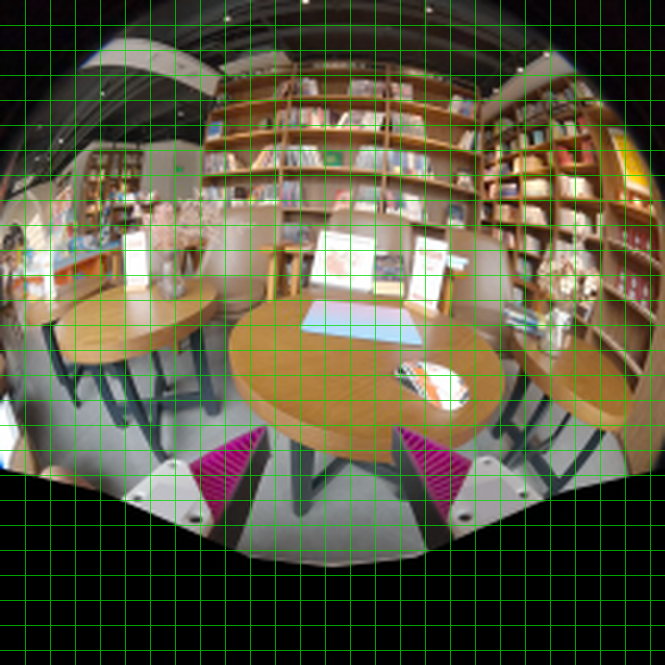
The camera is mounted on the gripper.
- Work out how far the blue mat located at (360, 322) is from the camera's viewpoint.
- ~610 millimetres
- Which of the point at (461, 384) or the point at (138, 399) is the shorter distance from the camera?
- the point at (461, 384)
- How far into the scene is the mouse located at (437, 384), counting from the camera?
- ~360 millimetres
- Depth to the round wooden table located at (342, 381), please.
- ~399 millimetres
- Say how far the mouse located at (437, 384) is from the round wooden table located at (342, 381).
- ~146 millimetres
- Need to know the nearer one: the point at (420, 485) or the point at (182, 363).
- the point at (420, 485)
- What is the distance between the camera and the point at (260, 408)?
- ~357 millimetres
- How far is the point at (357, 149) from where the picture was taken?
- ~1966 millimetres
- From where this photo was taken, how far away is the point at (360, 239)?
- ~1240 millimetres
